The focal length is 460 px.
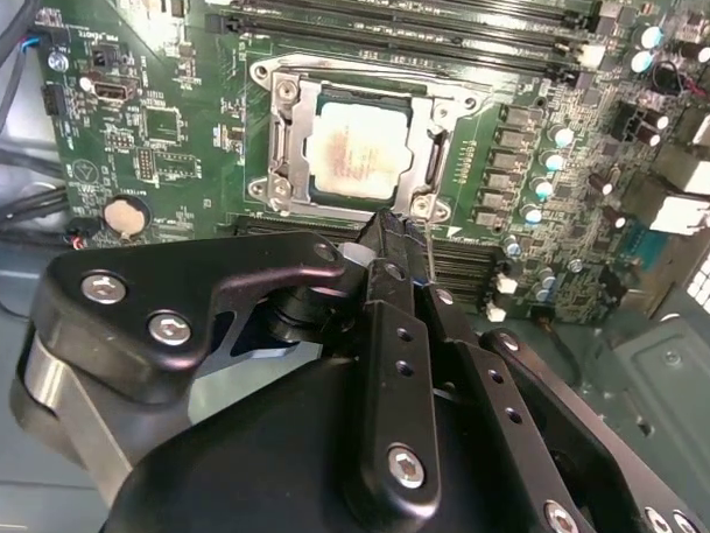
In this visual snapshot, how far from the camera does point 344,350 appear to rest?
0.099 meters

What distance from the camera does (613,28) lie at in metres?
0.190

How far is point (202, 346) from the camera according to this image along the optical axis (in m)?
0.070

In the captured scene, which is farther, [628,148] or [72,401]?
[628,148]

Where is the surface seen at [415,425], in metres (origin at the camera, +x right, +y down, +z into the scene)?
(0.009, 0.024, 0.070)

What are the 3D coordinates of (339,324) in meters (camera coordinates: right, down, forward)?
(-0.004, 0.014, 0.114)

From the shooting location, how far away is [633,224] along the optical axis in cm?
24.0

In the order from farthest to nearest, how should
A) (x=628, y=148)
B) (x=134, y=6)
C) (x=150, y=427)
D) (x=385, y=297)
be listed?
(x=628, y=148)
(x=134, y=6)
(x=385, y=297)
(x=150, y=427)

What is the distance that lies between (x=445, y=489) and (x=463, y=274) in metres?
0.194

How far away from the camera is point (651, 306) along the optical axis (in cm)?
23.7

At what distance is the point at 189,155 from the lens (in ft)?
0.729

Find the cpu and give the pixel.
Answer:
(352, 153)

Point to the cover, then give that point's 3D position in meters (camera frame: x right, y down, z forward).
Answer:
(293,133), at (-0.028, -0.060, 0.209)

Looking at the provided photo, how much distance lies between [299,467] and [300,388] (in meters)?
0.015

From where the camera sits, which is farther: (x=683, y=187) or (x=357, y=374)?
(x=683, y=187)

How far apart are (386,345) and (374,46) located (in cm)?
15.3

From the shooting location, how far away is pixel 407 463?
0.063 m

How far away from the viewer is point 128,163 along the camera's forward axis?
0.224 m

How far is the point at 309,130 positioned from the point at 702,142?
0.573 ft
